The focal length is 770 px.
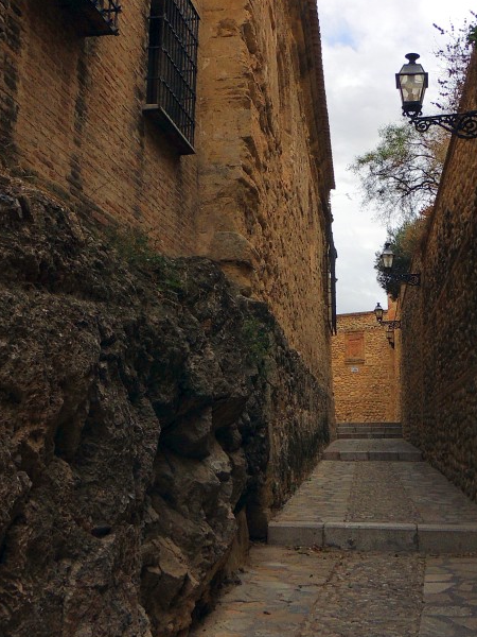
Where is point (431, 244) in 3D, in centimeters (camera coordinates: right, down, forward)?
(298, -114, 1169)

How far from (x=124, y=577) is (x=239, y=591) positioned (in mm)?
2078

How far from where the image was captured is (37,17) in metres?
4.41

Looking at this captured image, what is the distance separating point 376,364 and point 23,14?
92.2 feet

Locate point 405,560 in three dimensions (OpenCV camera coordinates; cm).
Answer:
(129, 184, 604)

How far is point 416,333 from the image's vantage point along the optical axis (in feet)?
51.1

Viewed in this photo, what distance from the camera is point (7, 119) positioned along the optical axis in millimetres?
4121

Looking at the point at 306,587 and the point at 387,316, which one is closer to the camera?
the point at 306,587

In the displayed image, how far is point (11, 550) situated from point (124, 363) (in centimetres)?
121

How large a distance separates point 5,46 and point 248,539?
4.20 metres

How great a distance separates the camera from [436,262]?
1110cm

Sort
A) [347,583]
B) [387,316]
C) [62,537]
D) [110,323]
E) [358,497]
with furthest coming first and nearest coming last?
[387,316] > [358,497] > [347,583] > [110,323] > [62,537]

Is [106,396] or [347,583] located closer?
[106,396]

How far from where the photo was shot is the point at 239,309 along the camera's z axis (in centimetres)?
589

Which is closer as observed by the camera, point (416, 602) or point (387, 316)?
point (416, 602)

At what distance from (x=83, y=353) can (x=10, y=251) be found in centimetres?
50

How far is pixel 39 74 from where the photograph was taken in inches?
174

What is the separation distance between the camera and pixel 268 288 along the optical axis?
8455mm

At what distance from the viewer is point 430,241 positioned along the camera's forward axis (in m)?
11.9

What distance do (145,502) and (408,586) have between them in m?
2.30

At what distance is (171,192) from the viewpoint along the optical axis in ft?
21.4

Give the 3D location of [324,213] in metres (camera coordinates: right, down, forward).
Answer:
(2.19, -2.65, 19.30)

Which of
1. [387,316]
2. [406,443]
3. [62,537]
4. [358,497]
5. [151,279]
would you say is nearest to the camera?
[62,537]
